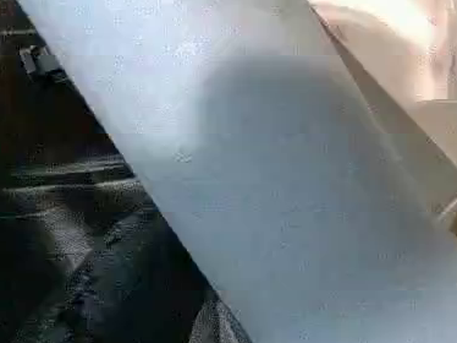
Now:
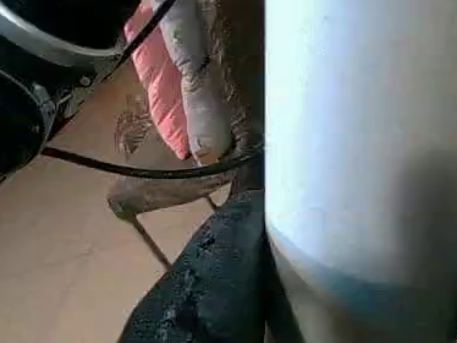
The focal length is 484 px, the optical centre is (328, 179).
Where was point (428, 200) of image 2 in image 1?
moved
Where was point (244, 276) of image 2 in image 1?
on the gripper
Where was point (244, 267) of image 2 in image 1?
on the gripper
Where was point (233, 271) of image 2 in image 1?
on the gripper
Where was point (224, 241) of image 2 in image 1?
on the gripper
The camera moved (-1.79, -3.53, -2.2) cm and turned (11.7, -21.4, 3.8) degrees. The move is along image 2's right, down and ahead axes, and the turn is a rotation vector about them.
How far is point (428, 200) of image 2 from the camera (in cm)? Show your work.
Match in image 1: it moved, so can't triangulate
Depth by eye ~ 7.0 cm
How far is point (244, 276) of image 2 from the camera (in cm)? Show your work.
Match in image 1: it moves with the camera, so can't triangulate
Depth by eye ~ 7.6 cm
